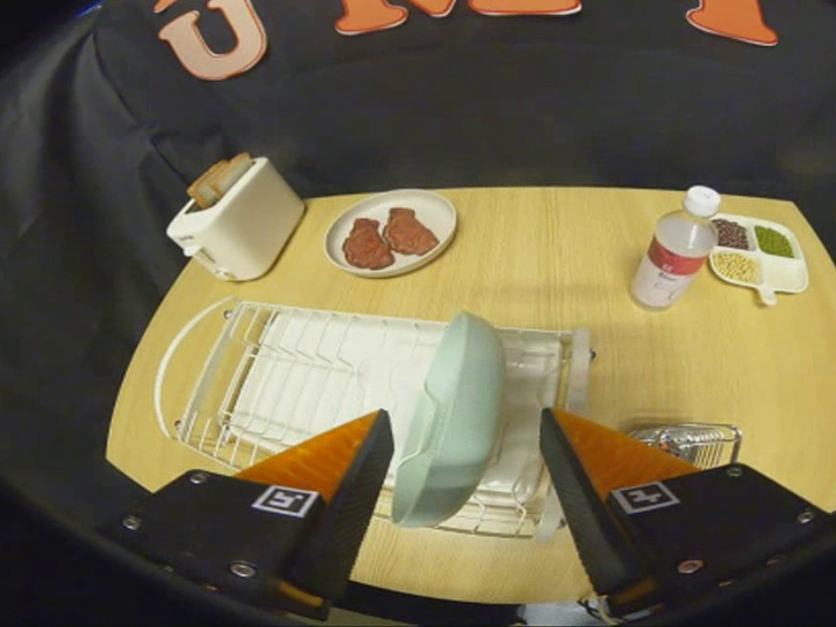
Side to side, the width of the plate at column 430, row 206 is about 7.5 inches.
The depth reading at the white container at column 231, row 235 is 17.5 inches.
